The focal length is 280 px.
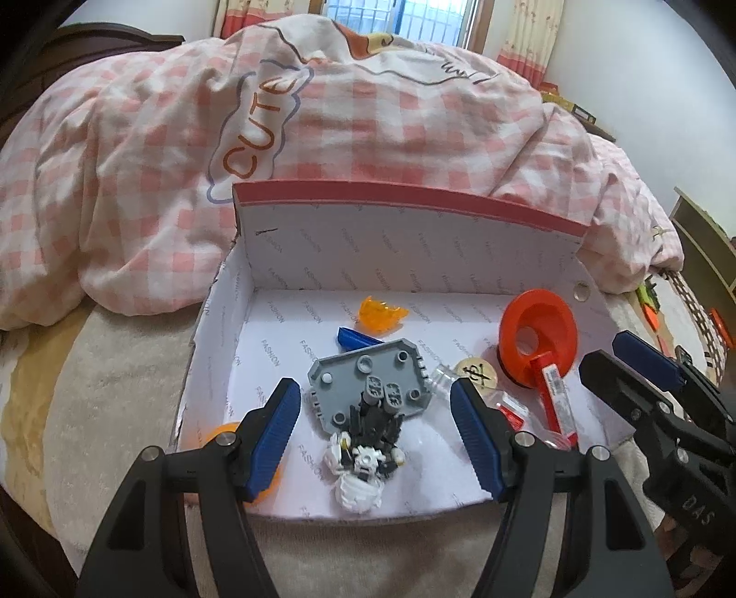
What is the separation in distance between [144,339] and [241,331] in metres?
0.084

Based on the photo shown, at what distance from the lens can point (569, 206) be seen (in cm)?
21.2

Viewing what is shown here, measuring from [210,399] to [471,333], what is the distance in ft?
0.592

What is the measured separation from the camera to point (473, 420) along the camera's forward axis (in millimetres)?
88

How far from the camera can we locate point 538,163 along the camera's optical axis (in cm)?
19.4

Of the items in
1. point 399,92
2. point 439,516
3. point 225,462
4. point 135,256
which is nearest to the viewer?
point 225,462

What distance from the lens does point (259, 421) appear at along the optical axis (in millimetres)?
84

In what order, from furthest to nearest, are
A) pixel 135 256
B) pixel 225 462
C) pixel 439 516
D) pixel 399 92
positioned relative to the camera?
1. pixel 399 92
2. pixel 135 256
3. pixel 439 516
4. pixel 225 462

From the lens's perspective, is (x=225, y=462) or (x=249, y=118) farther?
(x=249, y=118)

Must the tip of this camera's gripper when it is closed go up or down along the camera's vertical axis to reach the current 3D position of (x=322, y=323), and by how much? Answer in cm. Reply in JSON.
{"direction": "up", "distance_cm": 2.4}

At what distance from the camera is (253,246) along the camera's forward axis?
0.584 ft

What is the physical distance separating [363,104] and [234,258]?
0.457 feet

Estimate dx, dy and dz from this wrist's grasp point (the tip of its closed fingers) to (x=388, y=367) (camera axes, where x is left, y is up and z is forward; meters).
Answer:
(-0.009, 0.000, 0.032)

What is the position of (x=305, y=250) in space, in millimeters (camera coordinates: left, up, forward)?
(47, 40, 187)

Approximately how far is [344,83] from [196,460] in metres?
0.233

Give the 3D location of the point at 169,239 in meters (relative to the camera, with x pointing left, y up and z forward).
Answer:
(0.147, 0.050, 0.159)

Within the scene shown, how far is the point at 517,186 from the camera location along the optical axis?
0.623 ft

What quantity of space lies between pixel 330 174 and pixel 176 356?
165mm

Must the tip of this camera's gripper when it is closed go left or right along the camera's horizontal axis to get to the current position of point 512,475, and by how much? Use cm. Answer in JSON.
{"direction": "right", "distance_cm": 3.9}

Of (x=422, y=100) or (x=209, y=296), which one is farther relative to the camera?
(x=422, y=100)

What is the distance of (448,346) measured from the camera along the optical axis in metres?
0.194

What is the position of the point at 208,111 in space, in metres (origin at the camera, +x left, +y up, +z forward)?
(0.122, 0.145, 0.143)

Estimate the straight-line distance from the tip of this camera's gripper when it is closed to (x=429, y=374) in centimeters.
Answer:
5.9

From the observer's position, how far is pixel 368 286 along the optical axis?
0.720ft

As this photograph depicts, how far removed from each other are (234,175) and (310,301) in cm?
11.4

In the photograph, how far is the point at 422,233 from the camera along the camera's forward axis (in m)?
0.187

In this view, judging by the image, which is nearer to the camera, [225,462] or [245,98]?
[225,462]
